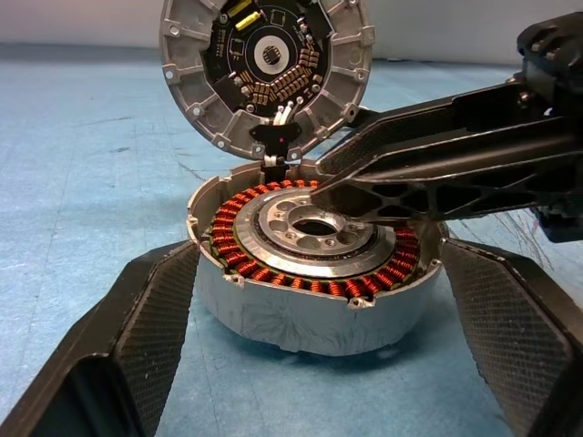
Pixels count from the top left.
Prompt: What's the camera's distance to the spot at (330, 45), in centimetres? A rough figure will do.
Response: about 15 cm

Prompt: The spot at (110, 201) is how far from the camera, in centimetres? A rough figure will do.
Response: about 19 cm

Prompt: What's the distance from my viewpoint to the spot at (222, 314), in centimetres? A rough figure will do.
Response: about 12 cm

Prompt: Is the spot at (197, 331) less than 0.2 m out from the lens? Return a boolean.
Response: true

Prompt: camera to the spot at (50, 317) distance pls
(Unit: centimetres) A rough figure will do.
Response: about 13 cm

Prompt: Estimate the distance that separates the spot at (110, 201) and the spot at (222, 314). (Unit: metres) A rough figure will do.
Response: about 0.11 m

